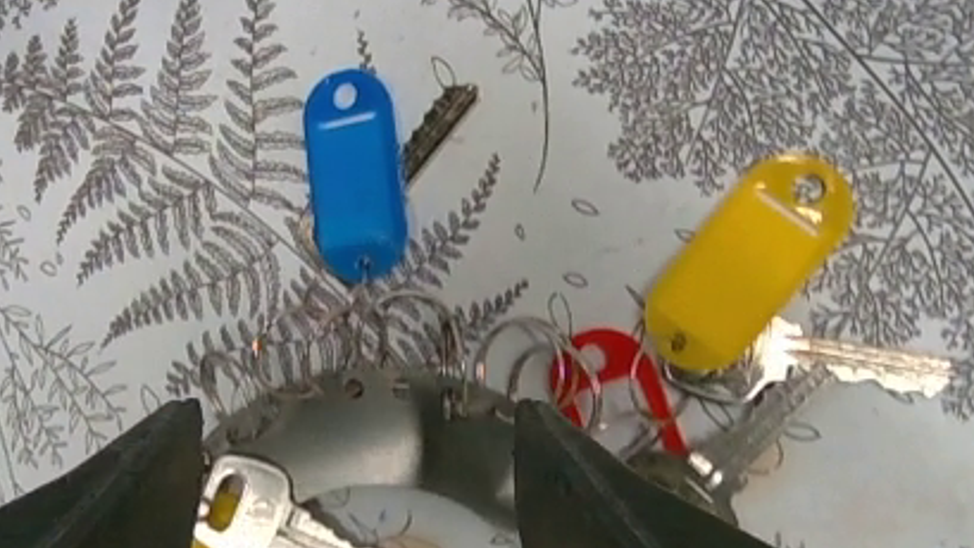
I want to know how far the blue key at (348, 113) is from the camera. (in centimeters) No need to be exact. 21 centimeters.
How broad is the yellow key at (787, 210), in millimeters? 21 millimeters.
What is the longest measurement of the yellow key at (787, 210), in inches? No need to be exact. 2 inches.
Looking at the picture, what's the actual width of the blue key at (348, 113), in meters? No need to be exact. 0.02 meters.
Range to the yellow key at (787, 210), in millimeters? 183 millimeters.
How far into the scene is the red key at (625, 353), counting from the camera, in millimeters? 197 millimeters.
